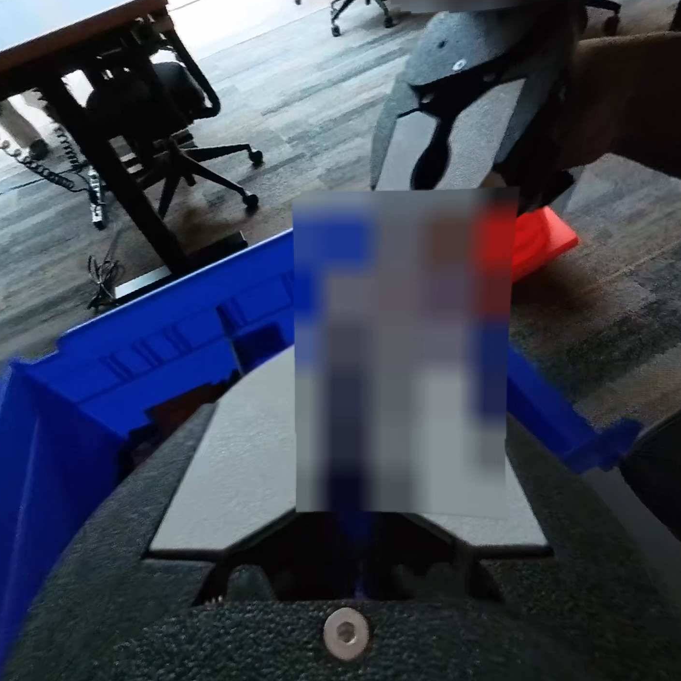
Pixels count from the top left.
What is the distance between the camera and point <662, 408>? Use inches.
35 in
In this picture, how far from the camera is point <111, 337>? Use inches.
11 in
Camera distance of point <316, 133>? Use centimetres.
211 cm
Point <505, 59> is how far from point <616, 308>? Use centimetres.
114 cm
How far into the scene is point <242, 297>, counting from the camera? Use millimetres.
291 mm
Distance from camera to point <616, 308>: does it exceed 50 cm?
yes
